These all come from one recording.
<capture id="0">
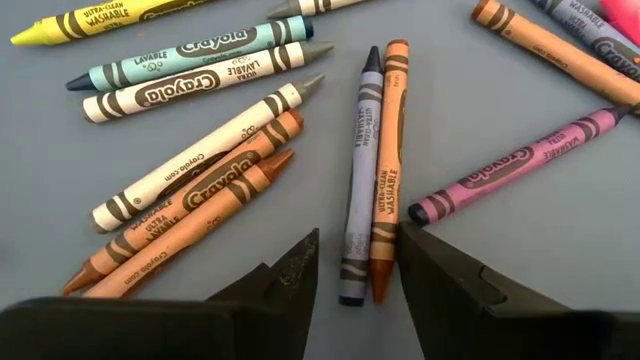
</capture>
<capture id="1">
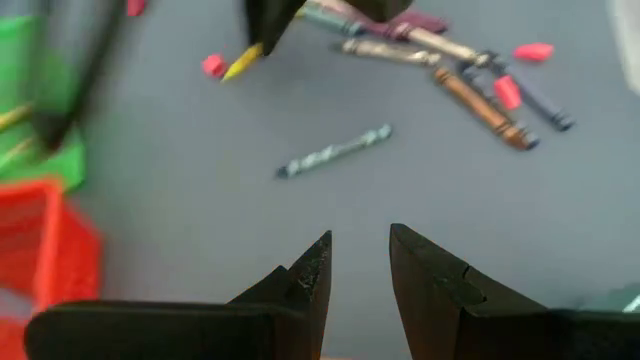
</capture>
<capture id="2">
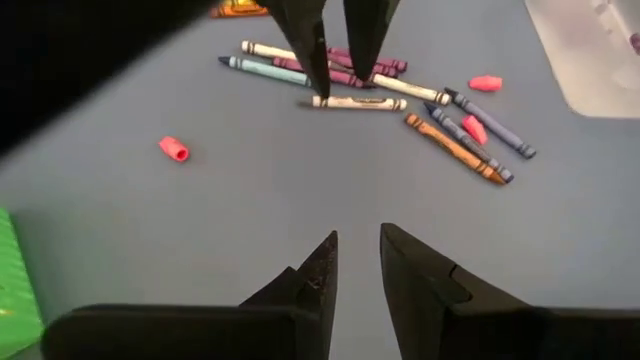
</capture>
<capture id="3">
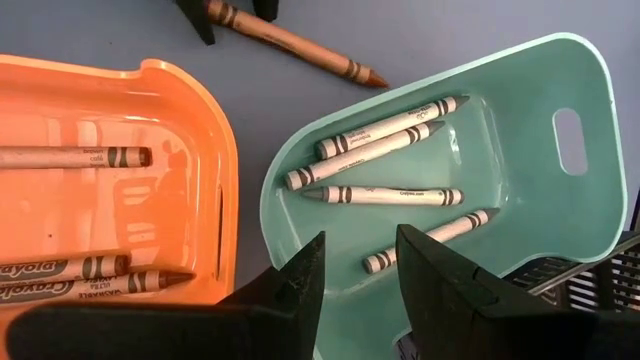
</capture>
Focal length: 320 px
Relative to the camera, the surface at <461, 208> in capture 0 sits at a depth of 10.8 cm.
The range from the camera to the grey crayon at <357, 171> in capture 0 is 10.9 cm.
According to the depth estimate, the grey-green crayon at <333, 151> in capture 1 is 23.7 cm from the camera.
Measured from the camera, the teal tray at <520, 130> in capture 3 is 17.4 cm away.
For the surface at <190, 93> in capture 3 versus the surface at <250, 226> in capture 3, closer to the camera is the surface at <190, 93> in capture 3.
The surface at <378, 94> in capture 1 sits 25.8 cm from the camera.
